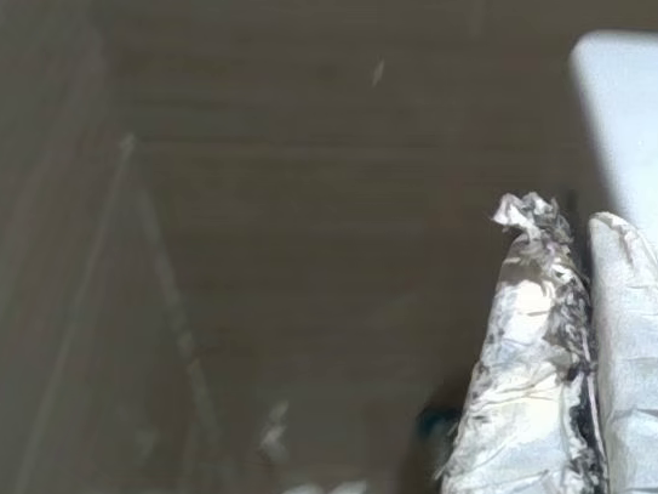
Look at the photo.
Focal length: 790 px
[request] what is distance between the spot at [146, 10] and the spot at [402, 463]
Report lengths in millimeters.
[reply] 602
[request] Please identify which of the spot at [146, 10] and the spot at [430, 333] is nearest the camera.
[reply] spot at [146, 10]
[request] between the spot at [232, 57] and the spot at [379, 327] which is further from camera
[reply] spot at [379, 327]
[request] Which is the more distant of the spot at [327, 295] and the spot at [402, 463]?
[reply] spot at [402, 463]
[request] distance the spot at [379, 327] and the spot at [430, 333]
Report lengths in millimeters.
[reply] 49
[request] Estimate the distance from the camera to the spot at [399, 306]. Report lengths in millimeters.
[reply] 715
